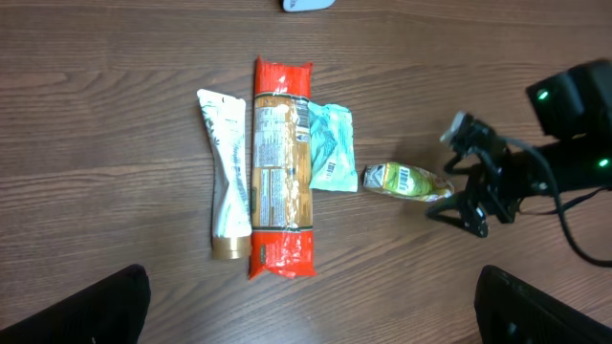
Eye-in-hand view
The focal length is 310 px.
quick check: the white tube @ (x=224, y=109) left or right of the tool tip left
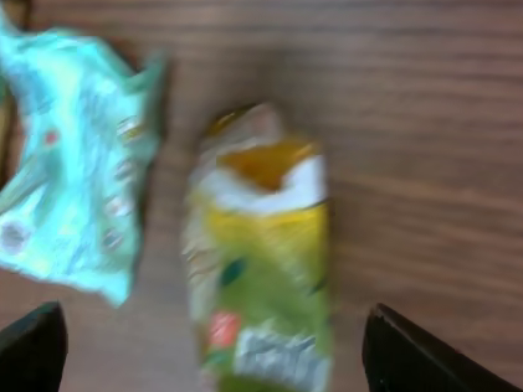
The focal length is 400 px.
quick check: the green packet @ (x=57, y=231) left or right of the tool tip left
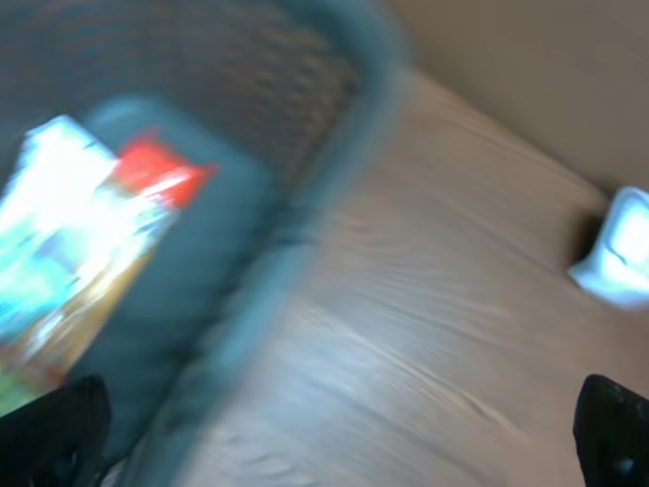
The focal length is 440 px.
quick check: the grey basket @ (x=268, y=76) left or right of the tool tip left
